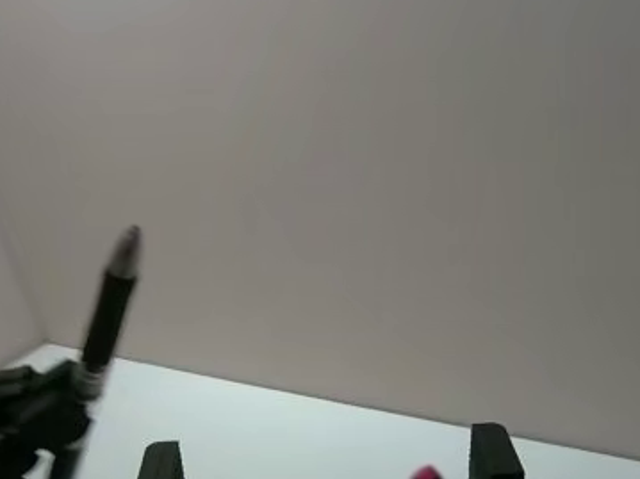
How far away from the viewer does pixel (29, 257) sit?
~86.3 centimeters
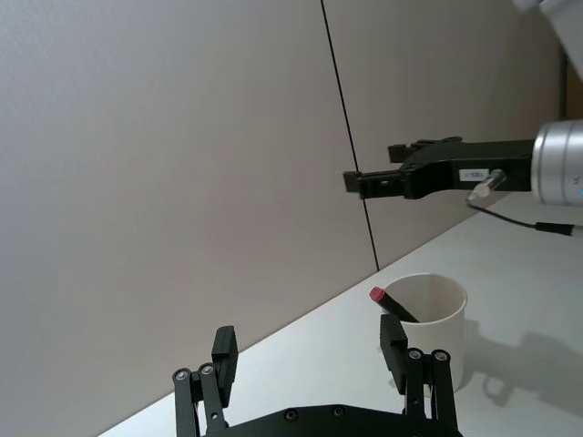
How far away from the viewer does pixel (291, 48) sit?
~49.8 centimeters
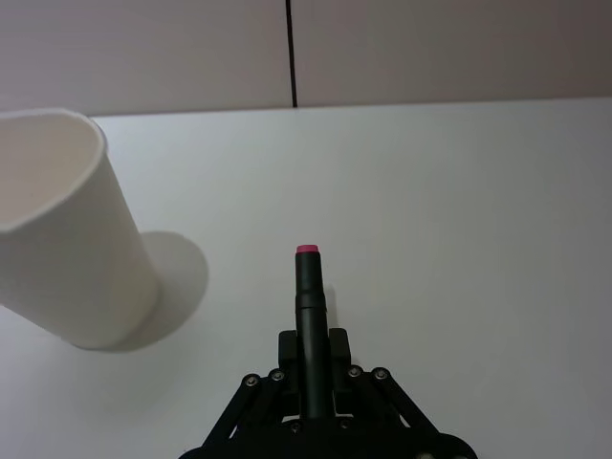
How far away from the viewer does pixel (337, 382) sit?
~14.6 centimeters
